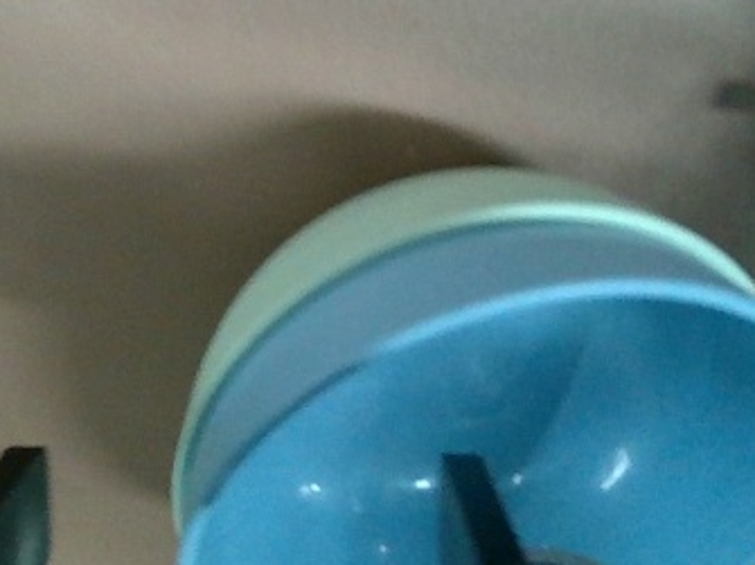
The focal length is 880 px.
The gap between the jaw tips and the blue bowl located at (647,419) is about 110 millimeters.
